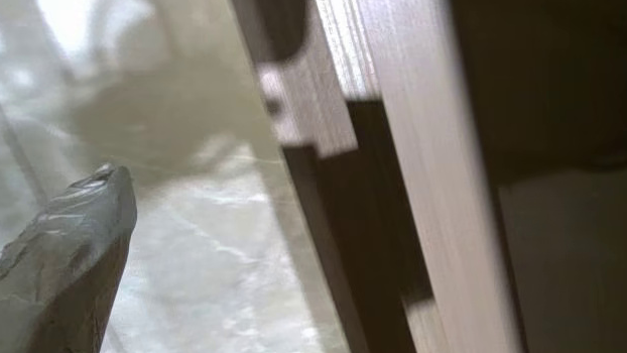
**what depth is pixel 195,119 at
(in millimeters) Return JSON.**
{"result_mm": 634}

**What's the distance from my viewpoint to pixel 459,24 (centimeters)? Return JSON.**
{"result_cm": 36.9}

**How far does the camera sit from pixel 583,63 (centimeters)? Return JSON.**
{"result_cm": 38.0}

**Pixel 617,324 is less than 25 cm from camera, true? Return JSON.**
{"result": false}

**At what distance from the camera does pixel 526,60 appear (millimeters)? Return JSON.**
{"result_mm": 377}

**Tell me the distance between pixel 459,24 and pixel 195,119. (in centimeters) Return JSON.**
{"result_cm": 33.1}

